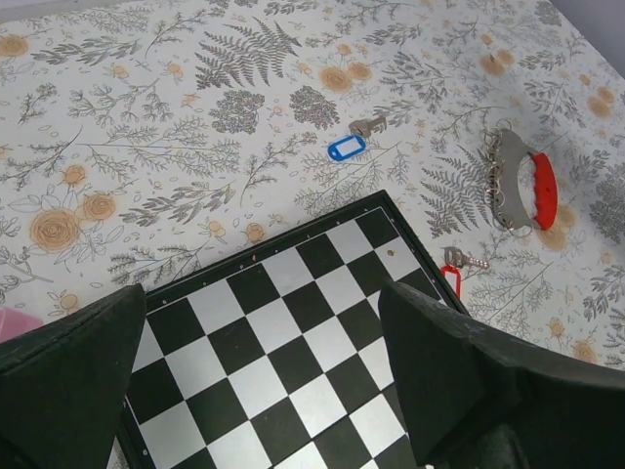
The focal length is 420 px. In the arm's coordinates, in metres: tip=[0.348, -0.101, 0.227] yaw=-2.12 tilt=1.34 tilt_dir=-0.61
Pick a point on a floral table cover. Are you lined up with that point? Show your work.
Floral table cover: at (87, 146)
Spot straight below the gripper: (204, 375)
Gap right in the picture: about -0.123 m
Gap up in the picture: about 0.205 m
Picture right, in the arm's axes = (cos(yaw), sin(yaw)) = (cos(-2.12), sin(-2.12)) = (-0.522, -0.853)
Picture up, in the arm's axes = (-sin(yaw), cos(yaw)) = (0.853, -0.522)
Move = gap right * picture right + gap up * picture up = -0.123 * (-0.522, -0.853) + 0.205 * (0.853, -0.522) = (0.239, -0.002) m
Target = tip + move = (0.348, -0.101) + (0.239, -0.002) = (0.587, -0.103) m
Length of the move = sqrt(0.239^2 + (-0.002)^2) = 0.239 m
Lined up (within 0.02 m)? 0.239 >= 0.02, so no
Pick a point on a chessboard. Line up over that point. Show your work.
Chessboard: at (263, 391)
Spot straight below the gripper: (204, 375)
Gap right in the picture: about 0.046 m
Gap up in the picture: about -0.010 m
Picture right, in the arm's axes = (cos(yaw), sin(yaw)) = (cos(-2.12), sin(-2.12)) = (-0.522, -0.853)
Picture up, in the arm's axes = (-sin(yaw), cos(yaw)) = (0.853, -0.522)
Move = gap right * picture right + gap up * picture up = 0.046 * (-0.522, -0.853) + (-0.010) * (0.853, -0.522) = (-0.033, -0.034) m
Target = tip + move = (0.348, -0.101) + (-0.033, -0.034) = (0.315, -0.135) m
Length of the move = sqrt((-0.033)^2 + (-0.034)^2) = 0.047 m
Lined up before moving (within 0.02 m)? 0.047 >= 0.02, so no
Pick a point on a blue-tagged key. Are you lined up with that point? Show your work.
Blue-tagged key: at (349, 147)
Spot straight below the gripper: (204, 375)
Gap right in the picture: about 0.146 m
Gap up in the picture: about 0.252 m
Picture right, in the arm's axes = (cos(yaw), sin(yaw)) = (cos(-2.12), sin(-2.12)) = (-0.522, -0.853)
Picture up, in the arm's axes = (-sin(yaw), cos(yaw)) = (0.853, -0.522)
Move = gap right * picture right + gap up * picture up = 0.146 * (-0.522, -0.853) + 0.252 * (0.853, -0.522) = (0.139, -0.256) m
Target = tip + move = (0.348, -0.101) + (0.139, -0.256) = (0.487, -0.357) m
Length of the move = sqrt(0.139^2 + (-0.256)^2) = 0.291 m
Lined up (within 0.02 m)? 0.291 >= 0.02, so no
